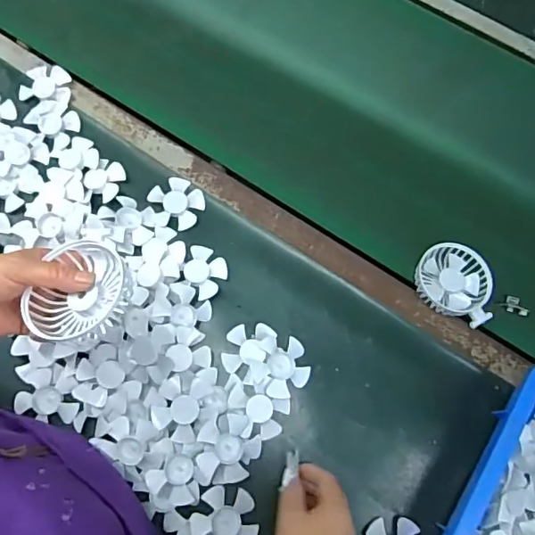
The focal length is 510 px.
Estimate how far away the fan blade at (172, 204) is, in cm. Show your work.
Opposite edges: (147, 200), (205, 200)
Real span ≈ 7.8 cm
Apparent span = 205 − 147 = 58 px
Distance from the camera = focal length × real span ÷ apparent span = 510 × 7.8 ÷ 58 = 68.6 cm
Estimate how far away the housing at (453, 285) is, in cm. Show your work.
Opposite edges: (470, 248), (470, 328)
Real span ≈ 10.2 cm
Apparent span = 328 − 248 = 80 px
Distance from the camera = focal length × real span ÷ apparent span = 510 × 10.2 ÷ 80 = 65.0 cm
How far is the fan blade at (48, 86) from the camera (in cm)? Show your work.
Opposite edges: (18, 95), (68, 95)
Real span ≈ 7.2 cm
Apparent span = 68 − 18 = 50 px
Distance from the camera = focal length × real span ÷ apparent span = 510 × 7.2 ÷ 50 = 73.4 cm
